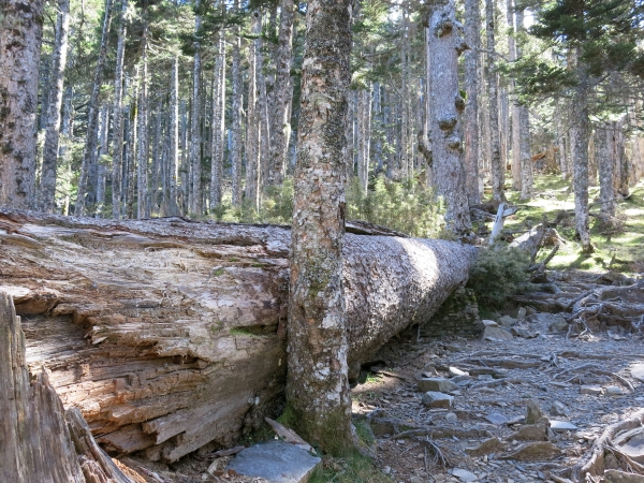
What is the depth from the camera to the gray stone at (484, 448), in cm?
362.3
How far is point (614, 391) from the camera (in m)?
4.699
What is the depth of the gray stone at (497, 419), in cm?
419.1
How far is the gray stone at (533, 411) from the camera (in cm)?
386.7
